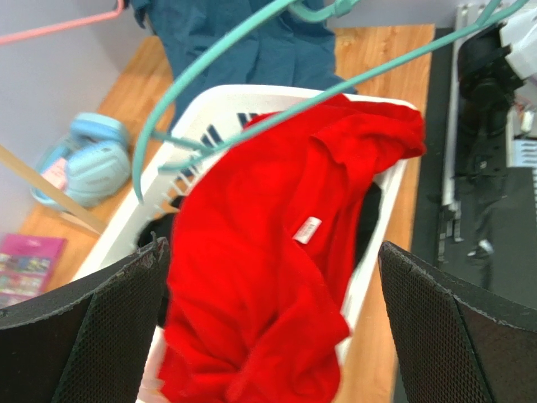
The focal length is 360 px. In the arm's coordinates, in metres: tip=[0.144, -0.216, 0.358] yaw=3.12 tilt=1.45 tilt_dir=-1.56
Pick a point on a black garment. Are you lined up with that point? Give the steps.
Black garment: at (159, 227)
Spot straight below the gripper: (320, 328)
Gap right in the image ≈ -0.199 m
Gap up in the image ≈ 0.147 m
Image right, in the arm's axes = (cos(yaw), sin(yaw)) = (cos(3.12), sin(3.12)) = (-1.000, 0.022)
Image up, in the arm's axes = (-sin(yaw), cos(yaw)) = (-0.022, -1.000)
Move = gap right × image right + gap up × image up = -0.199 × (-1.000, 0.022) + 0.147 × (-0.022, -1.000) = (0.196, -0.151) m
Target = tip + move = (0.144, -0.216) + (0.196, -0.151) = (0.340, -0.367) m
Length of the move = √(0.196² + (-0.151)²) = 0.247 m
Lined up (within 0.02 m)? 0.247 ≥ 0.02, so no
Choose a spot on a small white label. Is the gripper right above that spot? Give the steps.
Small white label: at (306, 231)
Spot straight below the gripper: (320, 328)
Gap right in the image ≈ -0.012 m
Gap up in the image ≈ 0.092 m
Image right, in the arm's axes = (cos(yaw), sin(yaw)) = (cos(3.12), sin(3.12)) = (-1.000, 0.022)
Image up, in the arm's axes = (-sin(yaw), cos(yaw)) = (-0.022, -1.000)
Move = gap right × image right + gap up × image up = -0.012 × (-1.000, 0.022) + 0.092 × (-0.022, -1.000) = (0.010, -0.092) m
Target = tip + move = (0.144, -0.216) + (0.010, -0.092) = (0.154, -0.308) m
Length of the move = √(0.010² + (-0.092)²) = 0.093 m
Lined up (within 0.02 m)? 0.093 ≥ 0.02, so no
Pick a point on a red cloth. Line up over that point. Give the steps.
Red cloth: at (256, 325)
Spot straight below the gripper: (320, 328)
Gap right in the image ≈ -0.058 m
Gap up in the image ≈ 0.013 m
Image right, in the arm's axes = (cos(yaw), sin(yaw)) = (cos(3.12), sin(3.12)) = (-1.000, 0.022)
Image up, in the arm's axes = (-sin(yaw), cos(yaw)) = (-0.022, -1.000)
Move = gap right × image right + gap up × image up = -0.058 × (-1.000, 0.022) + 0.013 × (-0.022, -1.000) = (0.058, -0.014) m
Target = tip + move = (0.144, -0.216) + (0.058, -0.014) = (0.202, -0.230) m
Length of the move = √(0.058² + (-0.014)²) = 0.060 m
Already lined up (within 0.02 m)? 0.060 ≥ 0.02, so no
